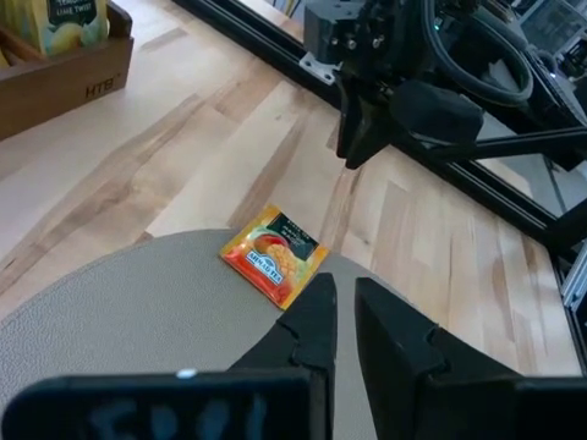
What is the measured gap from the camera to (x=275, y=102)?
473mm

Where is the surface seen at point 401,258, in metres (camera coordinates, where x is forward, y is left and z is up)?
(0.394, -0.109, -0.039)

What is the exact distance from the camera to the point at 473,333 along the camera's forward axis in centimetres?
37.1

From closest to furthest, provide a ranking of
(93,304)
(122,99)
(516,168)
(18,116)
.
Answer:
(93,304), (18,116), (122,99), (516,168)

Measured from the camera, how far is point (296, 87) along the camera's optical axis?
51.6cm

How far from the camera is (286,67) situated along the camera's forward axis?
1.697 ft

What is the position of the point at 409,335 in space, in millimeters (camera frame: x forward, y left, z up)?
(71, -21, -21)

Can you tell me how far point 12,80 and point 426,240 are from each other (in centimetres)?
38.6

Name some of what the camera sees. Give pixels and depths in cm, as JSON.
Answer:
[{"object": "sachet", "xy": [275, 254], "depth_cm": 31.6}]

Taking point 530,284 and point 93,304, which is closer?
point 93,304

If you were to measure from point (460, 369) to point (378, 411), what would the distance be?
30mm

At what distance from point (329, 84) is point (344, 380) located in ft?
1.239

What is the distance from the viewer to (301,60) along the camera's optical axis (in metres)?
0.518

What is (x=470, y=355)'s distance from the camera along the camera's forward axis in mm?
64

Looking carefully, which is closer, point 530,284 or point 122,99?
point 122,99

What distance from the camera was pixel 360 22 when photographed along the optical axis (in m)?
0.278

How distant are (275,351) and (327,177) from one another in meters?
0.366

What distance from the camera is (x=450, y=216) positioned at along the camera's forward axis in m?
0.490
